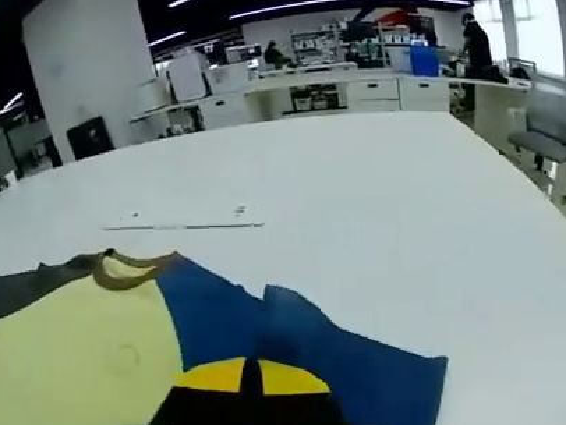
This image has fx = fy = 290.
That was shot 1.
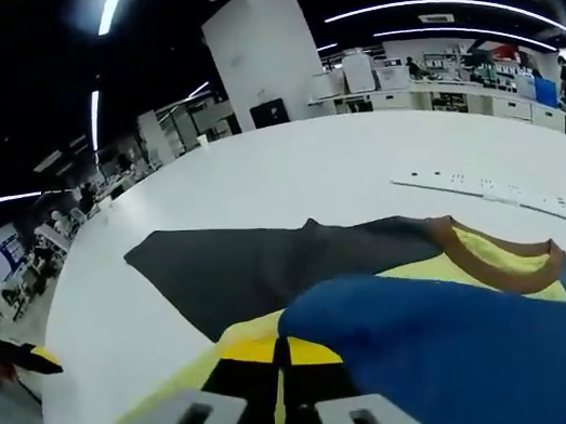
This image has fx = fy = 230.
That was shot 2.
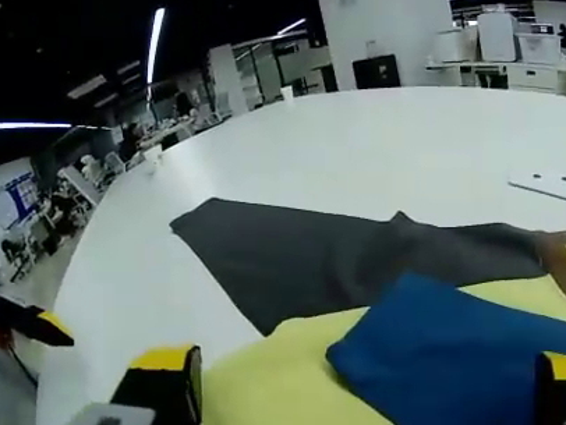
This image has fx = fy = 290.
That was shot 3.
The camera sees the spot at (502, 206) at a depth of 8 inches.
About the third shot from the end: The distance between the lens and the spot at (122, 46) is 92 inches.
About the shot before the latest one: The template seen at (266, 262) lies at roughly 8 inches from the camera.
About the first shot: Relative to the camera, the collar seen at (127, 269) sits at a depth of 13 inches.
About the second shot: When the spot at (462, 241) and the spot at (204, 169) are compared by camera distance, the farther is the spot at (204, 169).
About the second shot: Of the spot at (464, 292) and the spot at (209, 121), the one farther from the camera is the spot at (209, 121).
